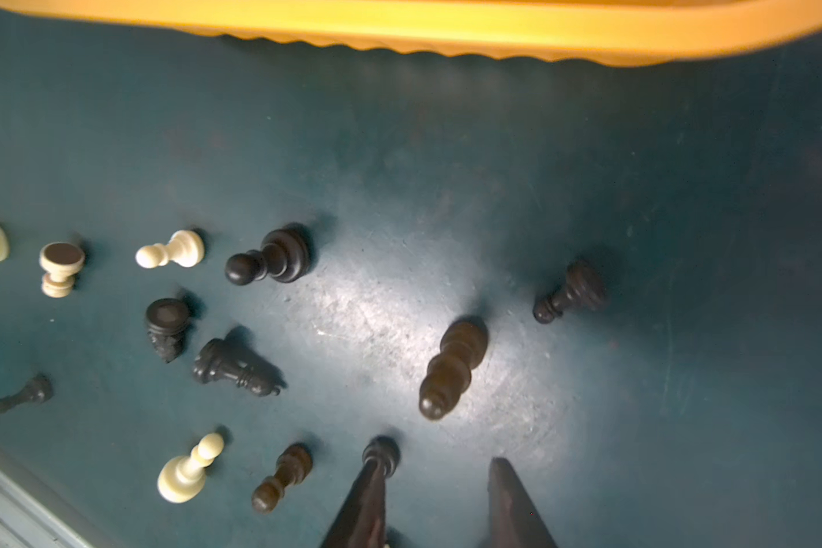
Alignment to the dark pawn at (584,289), two components please: lateral and vertical.
5.1 centimeters to the right and 2.4 centimeters up should do it.
Move the jaws to point at the small brown pawn at (461,354): how far each way?
Shift 1.2 centimeters to the right and 0.2 centimeters up.
How far must the jaws travel forward to reach the level of the dark pawn at (584,289)?
It's 4.8 centimeters.
How much more forward travel do the fingers need to be level with the cream-white pawn at (180,481)?
The cream-white pawn at (180,481) is 6.7 centimeters ahead.
How far do the fingertips need to slide left or right to match up with the cream-white pawn at (180,481)?
12.5 centimeters to the left, roughly.
From the tips of the fingers, how far forward along the approach axis is the small brown pawn at (461,354)?
4.5 centimeters.
